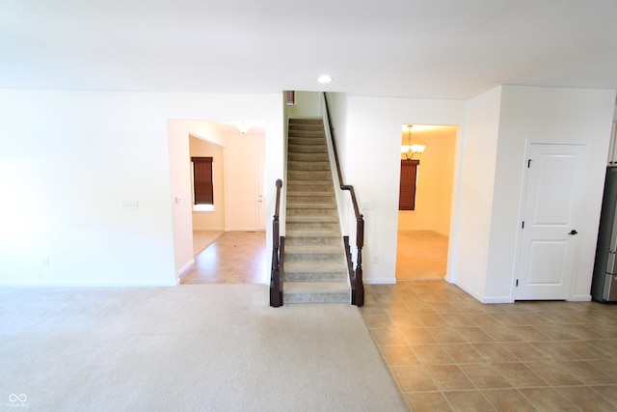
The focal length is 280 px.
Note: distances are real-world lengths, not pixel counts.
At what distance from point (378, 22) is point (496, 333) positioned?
3012 mm

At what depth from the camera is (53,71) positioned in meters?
2.89

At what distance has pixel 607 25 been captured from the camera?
6.06 feet

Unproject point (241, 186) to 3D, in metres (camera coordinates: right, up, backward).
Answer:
(-1.84, 0.53, -7.62)

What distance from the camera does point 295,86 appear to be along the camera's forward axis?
3.35 meters

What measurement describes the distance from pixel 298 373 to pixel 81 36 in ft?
10.1

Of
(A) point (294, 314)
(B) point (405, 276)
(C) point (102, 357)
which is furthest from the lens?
(B) point (405, 276)

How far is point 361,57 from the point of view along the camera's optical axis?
246cm

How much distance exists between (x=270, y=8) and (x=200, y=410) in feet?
8.54

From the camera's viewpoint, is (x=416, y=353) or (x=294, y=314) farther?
(x=294, y=314)

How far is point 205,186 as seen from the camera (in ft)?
24.6

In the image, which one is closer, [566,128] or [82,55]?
[82,55]

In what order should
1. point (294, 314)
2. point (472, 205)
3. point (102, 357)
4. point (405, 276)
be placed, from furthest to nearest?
point (405, 276)
point (472, 205)
point (294, 314)
point (102, 357)

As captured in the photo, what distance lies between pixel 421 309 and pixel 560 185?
7.28ft

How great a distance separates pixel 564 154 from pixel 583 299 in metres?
1.86

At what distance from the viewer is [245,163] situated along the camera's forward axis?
7.55m

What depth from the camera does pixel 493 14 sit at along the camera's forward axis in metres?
1.75

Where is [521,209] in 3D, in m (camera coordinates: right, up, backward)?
(2.55, -0.05, -3.32)

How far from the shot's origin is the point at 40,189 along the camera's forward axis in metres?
3.64

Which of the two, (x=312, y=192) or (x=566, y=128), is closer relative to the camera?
(x=566, y=128)

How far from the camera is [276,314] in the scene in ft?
10.1

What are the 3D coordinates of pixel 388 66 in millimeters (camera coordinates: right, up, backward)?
(766, 1331, -2641)

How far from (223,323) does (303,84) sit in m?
2.79
